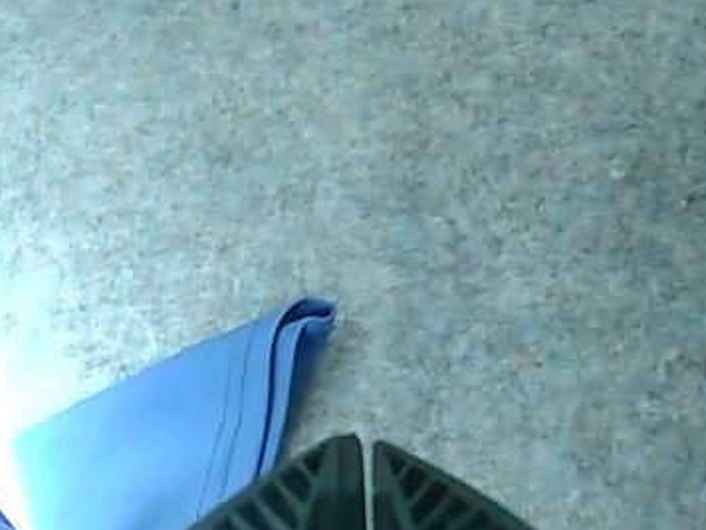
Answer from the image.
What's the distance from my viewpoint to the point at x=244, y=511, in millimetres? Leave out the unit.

114

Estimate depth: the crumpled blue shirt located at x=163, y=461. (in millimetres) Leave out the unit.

324

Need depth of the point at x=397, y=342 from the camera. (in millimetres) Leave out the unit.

324

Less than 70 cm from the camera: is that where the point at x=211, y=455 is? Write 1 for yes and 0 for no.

1

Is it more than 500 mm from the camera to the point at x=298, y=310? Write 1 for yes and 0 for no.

0

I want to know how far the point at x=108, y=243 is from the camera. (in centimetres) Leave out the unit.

36.1

